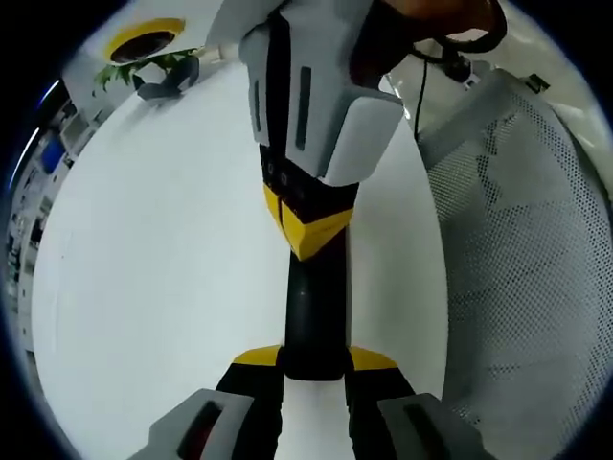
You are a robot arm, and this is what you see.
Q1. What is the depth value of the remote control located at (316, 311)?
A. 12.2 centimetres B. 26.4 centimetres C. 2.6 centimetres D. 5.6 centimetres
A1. A. 12.2 centimetres

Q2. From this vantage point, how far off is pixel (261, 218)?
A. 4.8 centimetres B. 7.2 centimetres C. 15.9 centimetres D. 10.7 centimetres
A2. C. 15.9 centimetres

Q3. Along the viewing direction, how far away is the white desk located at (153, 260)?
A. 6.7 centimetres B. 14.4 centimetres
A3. B. 14.4 centimetres

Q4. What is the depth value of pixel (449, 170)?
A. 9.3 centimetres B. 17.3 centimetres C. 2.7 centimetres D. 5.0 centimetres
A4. B. 17.3 centimetres

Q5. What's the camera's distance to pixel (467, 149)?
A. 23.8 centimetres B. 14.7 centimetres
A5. B. 14.7 centimetres

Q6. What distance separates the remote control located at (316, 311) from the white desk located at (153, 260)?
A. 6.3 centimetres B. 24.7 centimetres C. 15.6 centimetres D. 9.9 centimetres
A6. C. 15.6 centimetres

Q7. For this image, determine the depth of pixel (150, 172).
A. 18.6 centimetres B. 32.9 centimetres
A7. A. 18.6 centimetres

